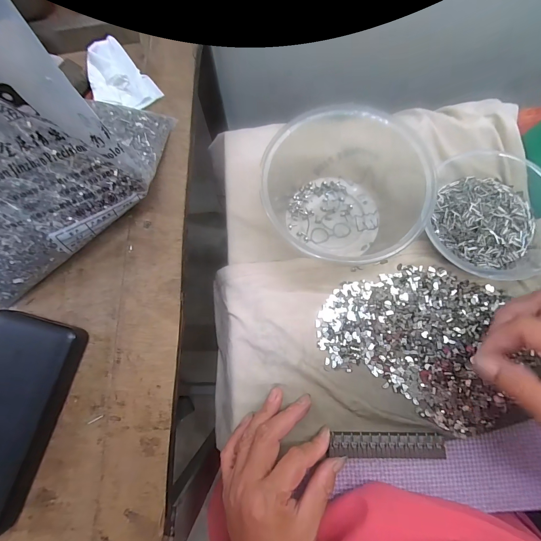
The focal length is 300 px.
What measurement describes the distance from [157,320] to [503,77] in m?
0.71

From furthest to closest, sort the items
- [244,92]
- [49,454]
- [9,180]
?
[244,92], [49,454], [9,180]

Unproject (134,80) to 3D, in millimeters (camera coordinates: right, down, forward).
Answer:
(-137, -191, 305)

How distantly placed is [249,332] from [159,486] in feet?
0.46

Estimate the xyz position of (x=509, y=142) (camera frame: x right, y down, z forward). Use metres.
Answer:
(0.251, -0.134, 0.318)

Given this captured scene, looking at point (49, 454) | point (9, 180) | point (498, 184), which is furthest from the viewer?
point (498, 184)

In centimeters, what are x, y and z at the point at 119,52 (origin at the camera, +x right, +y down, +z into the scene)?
(-14.7, -21.1, 29.4)

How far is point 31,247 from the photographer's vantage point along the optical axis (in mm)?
236

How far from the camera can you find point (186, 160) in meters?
0.30

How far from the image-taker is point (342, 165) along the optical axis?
33.7 cm

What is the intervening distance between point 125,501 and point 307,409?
16.1cm

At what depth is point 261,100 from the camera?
56.0cm

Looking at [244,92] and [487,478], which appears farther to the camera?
[244,92]

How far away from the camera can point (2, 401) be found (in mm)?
234

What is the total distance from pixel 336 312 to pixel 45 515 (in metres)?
0.29

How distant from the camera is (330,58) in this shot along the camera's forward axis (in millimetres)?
540

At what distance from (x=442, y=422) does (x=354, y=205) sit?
0.726 ft

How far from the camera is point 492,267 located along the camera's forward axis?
275mm

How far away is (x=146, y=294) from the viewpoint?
0.905 feet

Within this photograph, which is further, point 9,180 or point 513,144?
point 513,144

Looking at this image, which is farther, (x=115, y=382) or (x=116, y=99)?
(x=116, y=99)

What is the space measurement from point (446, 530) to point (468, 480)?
7.3 centimetres

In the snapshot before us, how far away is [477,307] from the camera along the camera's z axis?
277 mm
